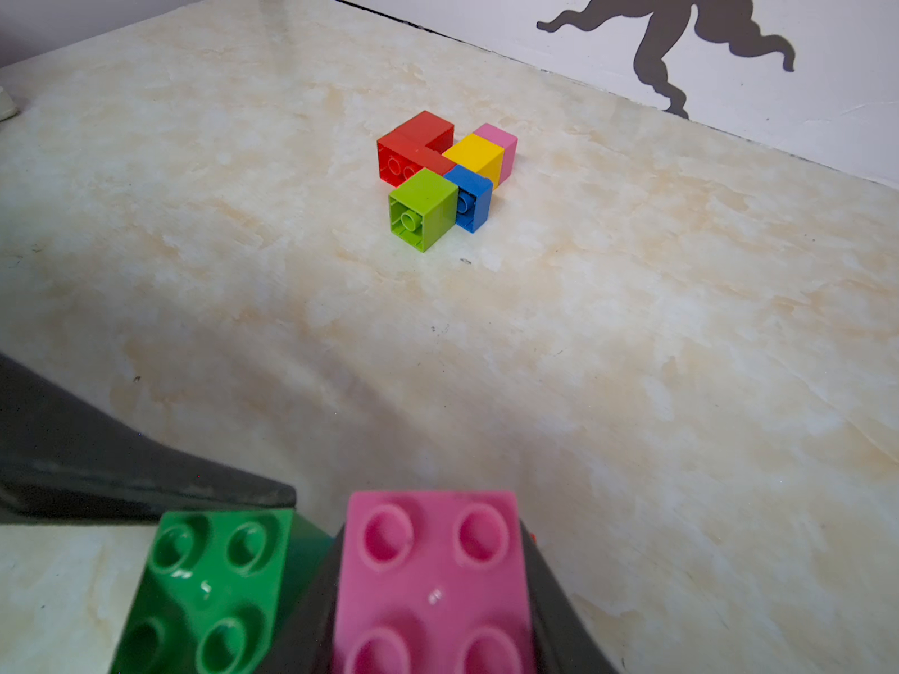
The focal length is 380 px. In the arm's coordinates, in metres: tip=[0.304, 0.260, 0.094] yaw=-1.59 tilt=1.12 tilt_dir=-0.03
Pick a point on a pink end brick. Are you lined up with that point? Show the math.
Pink end brick: pixel (434, 600)
Going straight down, the gripper lands at: (436, 539)
Error right in the image ≈ -0.001 m
Error up in the image ≈ -0.014 m
Image right, in the arm's axes = (cos(yaw), sin(yaw)) = (cos(-1.59), sin(-1.59)) = (-0.019, -1.000)
Image up, in the arm's axes = (-sin(yaw), cos(yaw)) = (1.000, -0.019)
Move = error right * image right + error up * image up = -0.001 * (-0.019, -1.000) + (-0.014) * (1.000, -0.019) = (-0.014, 0.001) m
Goal = tip + move = (0.304, 0.260) + (-0.014, 0.001) = (0.290, 0.261) m
Length of the move = sqrt((-0.014)^2 + 0.001^2) = 0.014 m
Lined up (within 0.02 m)? 0.014 < 0.02, so yes
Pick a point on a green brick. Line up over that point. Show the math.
Green brick: pixel (422, 202)
Going straight down, the gripper lands at: (436, 539)
Error right in the image ≈ -0.009 m
Error up in the image ≈ 0.194 m
Image right, in the arm's axes = (cos(yaw), sin(yaw)) = (cos(-1.59), sin(-1.59)) = (-0.019, -1.000)
Image up, in the arm's axes = (-sin(yaw), cos(yaw)) = (1.000, -0.019)
Move = error right * image right + error up * image up = -0.009 * (-0.019, -1.000) + 0.194 * (1.000, -0.019) = (0.194, 0.005) m
Goal = tip + move = (0.304, 0.260) + (0.194, 0.005) = (0.498, 0.265) m
Length of the move = sqrt(0.194^2 + 0.005^2) = 0.194 m
Lined up before moving (within 0.02 m)? 0.194 >= 0.02, so no
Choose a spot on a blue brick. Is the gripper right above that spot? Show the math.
Blue brick: pixel (475, 186)
Going straight down, the gripper lands at: (436, 539)
Error right in the image ≈ 0.028 m
Error up in the image ≈ 0.214 m
Image right, in the arm's axes = (cos(yaw), sin(yaw)) = (cos(-1.59), sin(-1.59)) = (-0.019, -1.000)
Image up, in the arm's axes = (-sin(yaw), cos(yaw)) = (1.000, -0.019)
Move = error right * image right + error up * image up = 0.028 * (-0.019, -1.000) + 0.214 * (1.000, -0.019) = (0.213, -0.032) m
Goal = tip + move = (0.304, 0.260) + (0.213, -0.032) = (0.517, 0.228) m
Length of the move = sqrt(0.213^2 + (-0.032)^2) = 0.215 m
Lined up (within 0.02 m)? 0.215 >= 0.02, so no
